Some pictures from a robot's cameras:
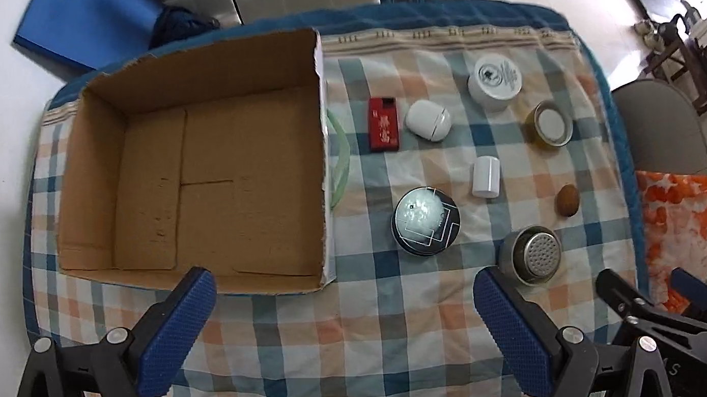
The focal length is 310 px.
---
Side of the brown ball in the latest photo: right.
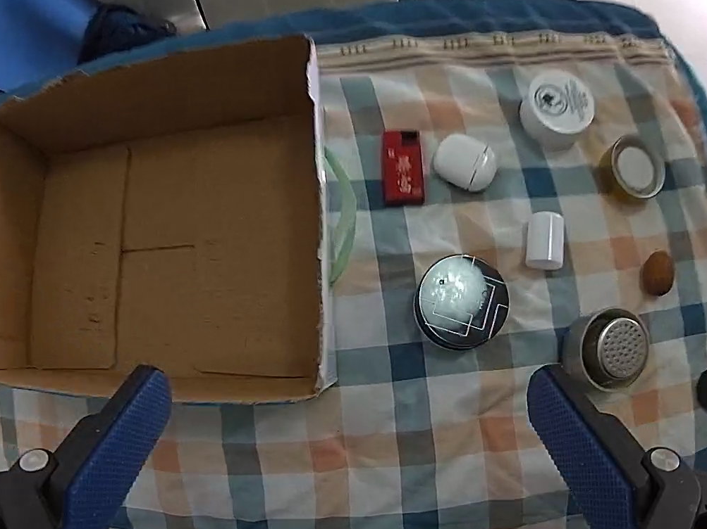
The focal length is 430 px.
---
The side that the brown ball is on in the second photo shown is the right.
